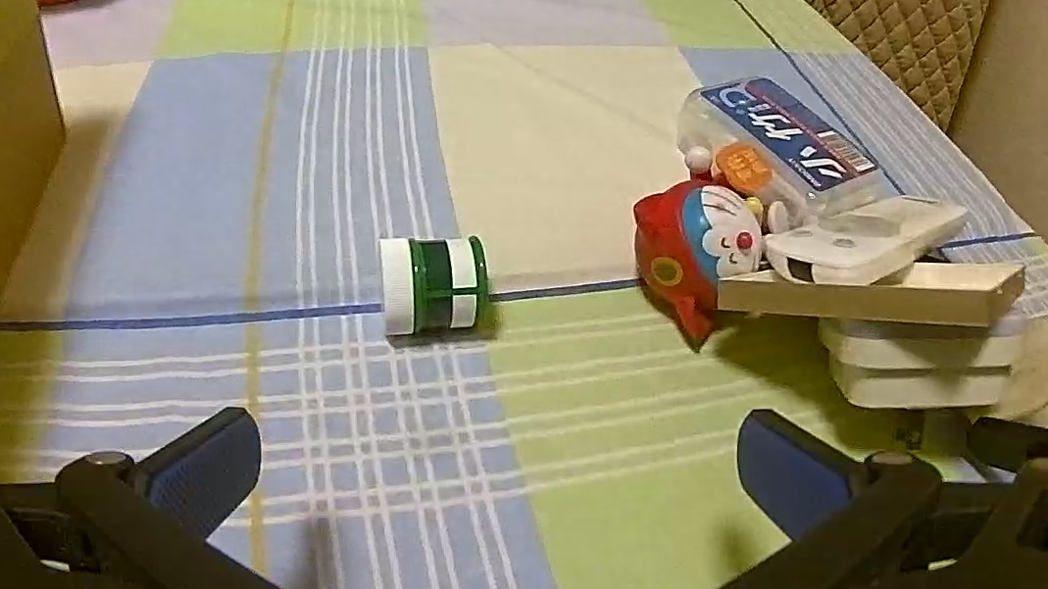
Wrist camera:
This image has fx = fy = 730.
[request] Seen from the camera, in which direction would pushing the green-and-white spool near (435, 288) sideways first bring it nearer to the Doraemon toy near (705, 229): left or right?
A: right B: left
[reply] A: right
[request] For a person standing where the camera is and facing the same way, which hand, right or left, is nearer to the Doraemon toy near (705, 229)?
A: right B: left
[reply] A: right
